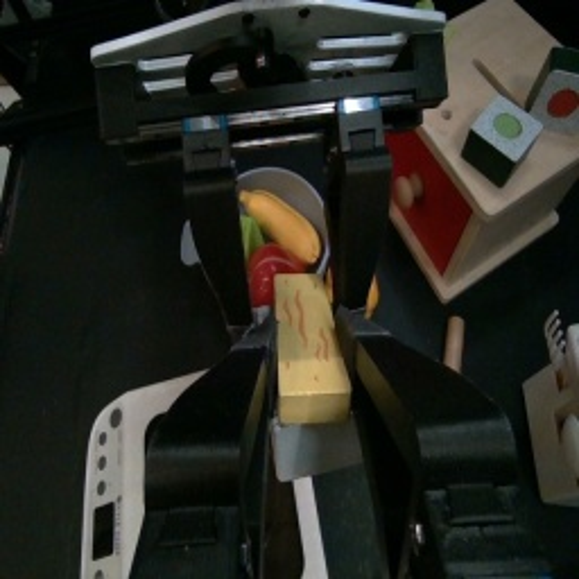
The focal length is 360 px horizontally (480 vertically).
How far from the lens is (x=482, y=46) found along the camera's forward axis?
0.29 meters

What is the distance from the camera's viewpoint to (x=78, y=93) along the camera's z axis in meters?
0.47

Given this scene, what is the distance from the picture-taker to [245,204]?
337 mm

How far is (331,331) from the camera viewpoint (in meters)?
0.14

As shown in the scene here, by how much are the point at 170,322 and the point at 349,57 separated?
0.834ft

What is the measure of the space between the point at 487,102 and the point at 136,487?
345 millimetres

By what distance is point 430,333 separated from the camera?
32.4 centimetres

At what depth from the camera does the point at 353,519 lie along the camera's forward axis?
0.27m

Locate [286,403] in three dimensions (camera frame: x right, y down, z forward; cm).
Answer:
(-0.2, 2.9, 11.8)

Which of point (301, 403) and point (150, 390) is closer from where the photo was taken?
point (301, 403)

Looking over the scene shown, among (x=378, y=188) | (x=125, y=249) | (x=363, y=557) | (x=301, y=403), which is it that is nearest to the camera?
(x=301, y=403)

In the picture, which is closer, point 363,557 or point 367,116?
point 367,116

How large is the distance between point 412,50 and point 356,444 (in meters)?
0.12

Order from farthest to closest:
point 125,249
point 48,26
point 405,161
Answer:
point 48,26
point 125,249
point 405,161

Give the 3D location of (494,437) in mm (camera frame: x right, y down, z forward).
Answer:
(41, 23, 71)

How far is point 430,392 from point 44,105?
1.837 feet

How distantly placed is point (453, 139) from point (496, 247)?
103 millimetres

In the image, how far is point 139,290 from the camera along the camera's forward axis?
0.35 metres

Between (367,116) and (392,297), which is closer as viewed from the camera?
(367,116)

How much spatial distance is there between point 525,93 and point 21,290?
48.1 cm

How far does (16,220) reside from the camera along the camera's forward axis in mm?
398

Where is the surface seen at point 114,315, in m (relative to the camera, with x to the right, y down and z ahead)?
(-0.173, 0.020, 0.345)

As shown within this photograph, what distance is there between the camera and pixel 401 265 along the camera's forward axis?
0.35 m
